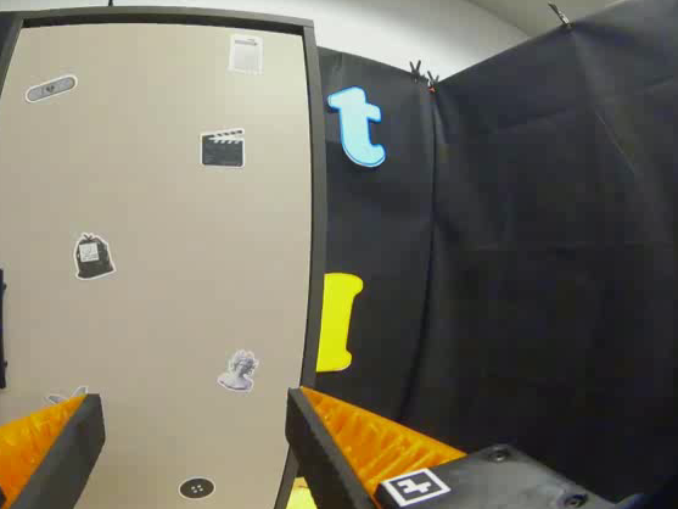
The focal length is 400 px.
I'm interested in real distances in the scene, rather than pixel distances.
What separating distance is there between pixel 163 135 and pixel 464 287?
895mm

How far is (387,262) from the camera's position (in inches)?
42.11

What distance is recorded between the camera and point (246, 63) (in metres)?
0.367

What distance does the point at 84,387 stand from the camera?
11.87 inches

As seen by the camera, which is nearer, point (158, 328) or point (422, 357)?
point (158, 328)

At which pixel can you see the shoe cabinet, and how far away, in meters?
(150, 285), 0.327 meters

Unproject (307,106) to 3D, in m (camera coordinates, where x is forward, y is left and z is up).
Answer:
(0.386, 0.024, 0.173)

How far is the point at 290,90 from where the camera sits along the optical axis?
381 mm

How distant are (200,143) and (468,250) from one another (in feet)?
2.780

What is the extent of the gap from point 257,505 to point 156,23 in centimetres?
64.3

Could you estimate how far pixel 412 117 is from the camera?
3.678ft

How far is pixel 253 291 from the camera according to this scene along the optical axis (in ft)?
1.186

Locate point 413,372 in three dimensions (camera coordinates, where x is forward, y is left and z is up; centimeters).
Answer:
(112.5, -24.0, -38.6)

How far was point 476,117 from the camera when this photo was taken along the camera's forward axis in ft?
3.324

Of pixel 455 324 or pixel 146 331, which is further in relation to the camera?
pixel 455 324

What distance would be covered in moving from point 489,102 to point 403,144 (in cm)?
29.5

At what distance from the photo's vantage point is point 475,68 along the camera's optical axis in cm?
99.5

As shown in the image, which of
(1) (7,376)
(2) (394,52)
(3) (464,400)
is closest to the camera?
(1) (7,376)
